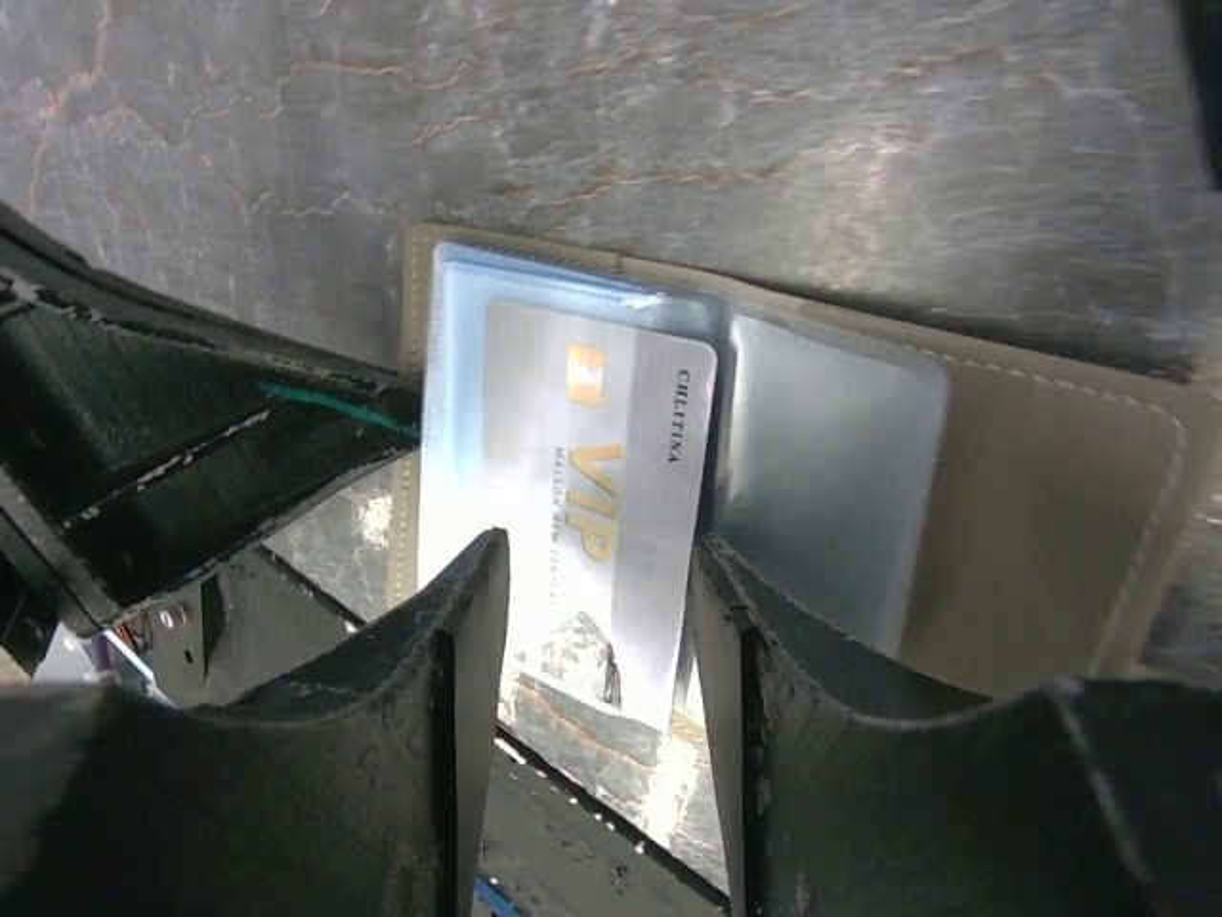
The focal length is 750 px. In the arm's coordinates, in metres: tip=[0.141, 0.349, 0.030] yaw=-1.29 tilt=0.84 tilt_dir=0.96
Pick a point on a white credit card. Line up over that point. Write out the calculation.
White credit card: at (596, 405)
Spot straight below the gripper: (620, 536)
Gap right in the picture ≈ -0.006 m
Gap up in the picture ≈ 0.028 m
Picture right, in the arm's axes = (cos(yaw), sin(yaw)) = (cos(-1.29), sin(-1.29)) = (0.277, -0.961)
Picture up, in the arm's axes = (-sin(yaw), cos(yaw)) = (0.961, 0.277)
Move = gap right × picture right + gap up × picture up = -0.006 × (0.277, -0.961) + 0.028 × (0.961, 0.277) = (0.025, 0.014) m
New position = tip + move = (0.141, 0.349) + (0.025, 0.014) = (0.166, 0.363) m
Distance to move = √(0.025² + 0.014²) = 0.029 m
Already lined up (within 0.02 m)? 0.029 ≥ 0.02, so no
